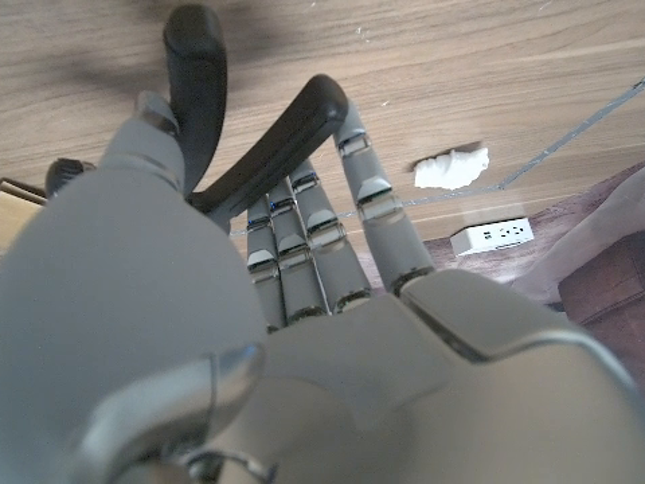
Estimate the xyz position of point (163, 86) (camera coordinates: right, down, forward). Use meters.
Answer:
(-0.101, -0.090, 0.179)

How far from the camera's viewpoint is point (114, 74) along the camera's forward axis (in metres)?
0.16

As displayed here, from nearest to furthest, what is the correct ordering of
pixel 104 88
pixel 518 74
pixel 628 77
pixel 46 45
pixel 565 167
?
1. pixel 46 45
2. pixel 104 88
3. pixel 518 74
4. pixel 628 77
5. pixel 565 167

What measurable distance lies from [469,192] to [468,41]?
307 mm

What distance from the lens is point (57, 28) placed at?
0.13 meters

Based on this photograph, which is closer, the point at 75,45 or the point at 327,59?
the point at 75,45

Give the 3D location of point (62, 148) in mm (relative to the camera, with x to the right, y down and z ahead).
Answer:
(-195, -65, 203)

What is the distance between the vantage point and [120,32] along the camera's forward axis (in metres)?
0.14

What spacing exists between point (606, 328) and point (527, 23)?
708mm

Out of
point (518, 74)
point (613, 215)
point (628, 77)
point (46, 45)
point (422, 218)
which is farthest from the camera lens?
point (613, 215)

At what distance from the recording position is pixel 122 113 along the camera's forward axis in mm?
189

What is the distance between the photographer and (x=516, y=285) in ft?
2.50

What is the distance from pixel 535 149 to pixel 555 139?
2.0cm

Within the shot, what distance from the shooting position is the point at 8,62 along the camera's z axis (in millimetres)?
141

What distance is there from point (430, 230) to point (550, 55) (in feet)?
1.39

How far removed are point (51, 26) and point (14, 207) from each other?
0.580 ft

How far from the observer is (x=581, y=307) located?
2.325 feet

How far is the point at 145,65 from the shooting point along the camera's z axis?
0.16m

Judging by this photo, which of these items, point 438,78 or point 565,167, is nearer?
point 438,78

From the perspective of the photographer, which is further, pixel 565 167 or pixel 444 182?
pixel 565 167

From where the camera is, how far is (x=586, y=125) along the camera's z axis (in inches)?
14.37

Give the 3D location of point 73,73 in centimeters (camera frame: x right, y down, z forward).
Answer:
(-14.2, -8.8, 15.6)

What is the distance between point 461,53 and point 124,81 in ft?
0.72
